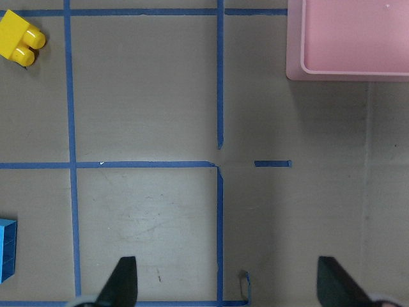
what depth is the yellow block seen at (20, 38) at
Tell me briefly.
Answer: Looks like 43.8 centimetres.
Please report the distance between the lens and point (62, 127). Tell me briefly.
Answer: Close to 47.9 centimetres.
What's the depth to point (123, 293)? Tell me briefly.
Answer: The camera is 12.3 centimetres from point (123, 293).
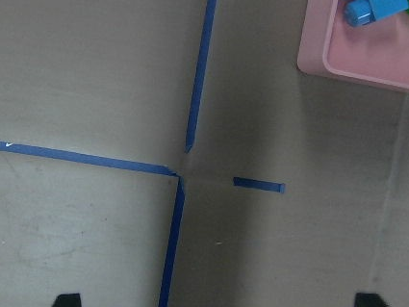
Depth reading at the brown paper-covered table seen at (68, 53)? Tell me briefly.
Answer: The camera is 47.1 centimetres from the brown paper-covered table seen at (68, 53).
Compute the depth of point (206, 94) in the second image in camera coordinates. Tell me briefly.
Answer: It's roughly 49.3 centimetres from the lens.
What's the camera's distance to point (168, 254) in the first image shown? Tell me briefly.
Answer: Somewhere near 49.7 centimetres.
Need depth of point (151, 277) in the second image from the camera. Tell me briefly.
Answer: Its depth is about 51.1 centimetres.
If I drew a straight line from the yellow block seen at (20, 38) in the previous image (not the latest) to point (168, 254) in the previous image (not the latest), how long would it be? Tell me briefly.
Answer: Just about 40.4 centimetres.
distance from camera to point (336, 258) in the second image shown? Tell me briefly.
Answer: It's about 53.3 centimetres away.
